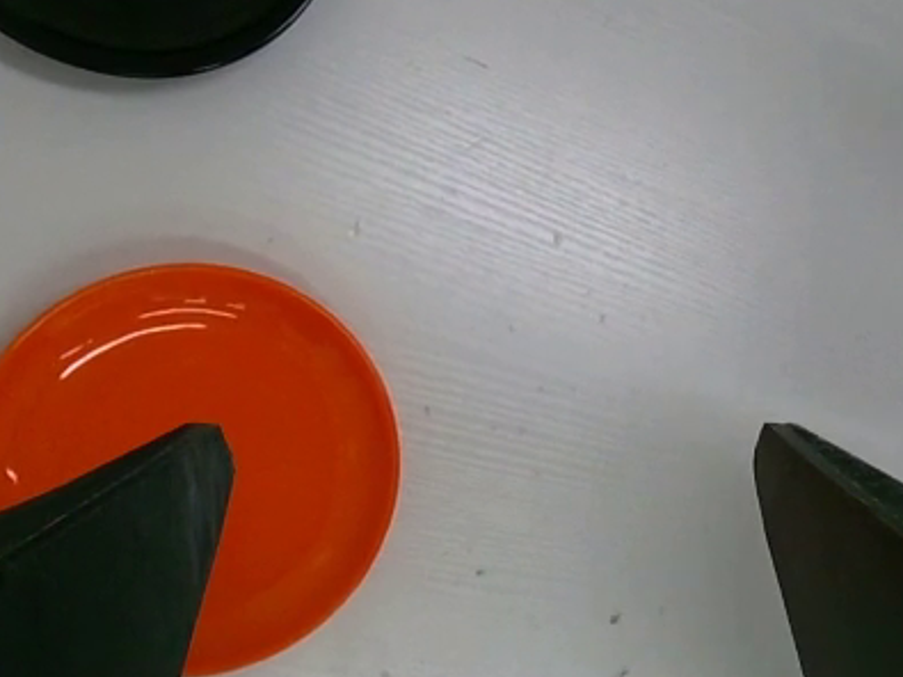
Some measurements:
Would going 200 mm forward leave the gripper's fingertips short of the orange plate at pixel 147,353? Write 1 for yes and 0 for no. 0
Looking at this photo, which direction (right or left) should the gripper shift to line up with the orange plate at pixel 147,353? Left.
